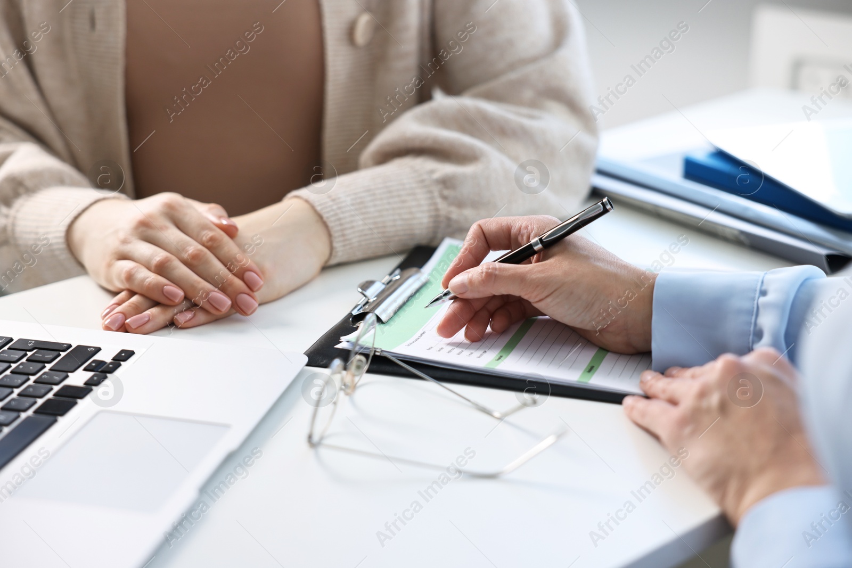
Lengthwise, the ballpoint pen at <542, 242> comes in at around 6 inches.
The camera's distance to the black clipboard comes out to 25 inches.
